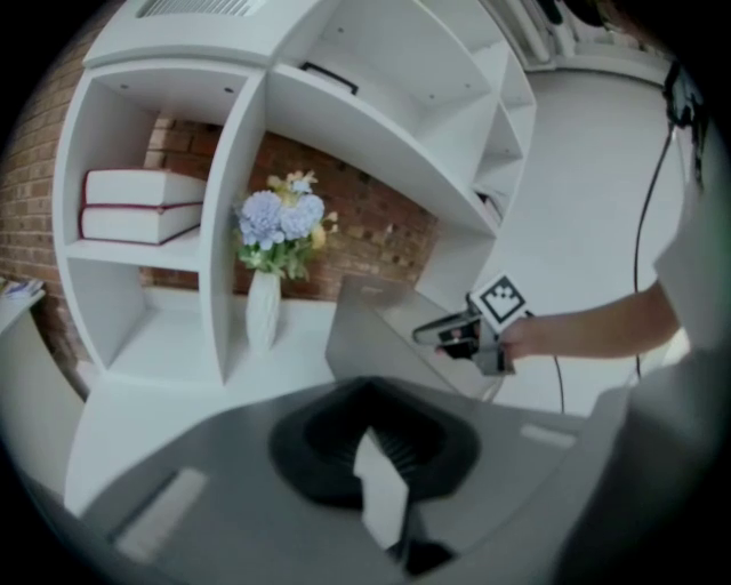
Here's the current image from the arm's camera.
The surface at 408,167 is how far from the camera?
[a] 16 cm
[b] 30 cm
[b]

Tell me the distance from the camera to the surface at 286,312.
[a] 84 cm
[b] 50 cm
[b]

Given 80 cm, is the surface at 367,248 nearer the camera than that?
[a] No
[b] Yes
[b]

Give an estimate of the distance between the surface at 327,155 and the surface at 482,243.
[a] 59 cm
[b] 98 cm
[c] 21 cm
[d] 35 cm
[a]

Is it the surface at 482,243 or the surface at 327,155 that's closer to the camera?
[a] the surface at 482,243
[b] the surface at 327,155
[b]

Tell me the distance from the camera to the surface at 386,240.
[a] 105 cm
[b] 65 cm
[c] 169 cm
[b]

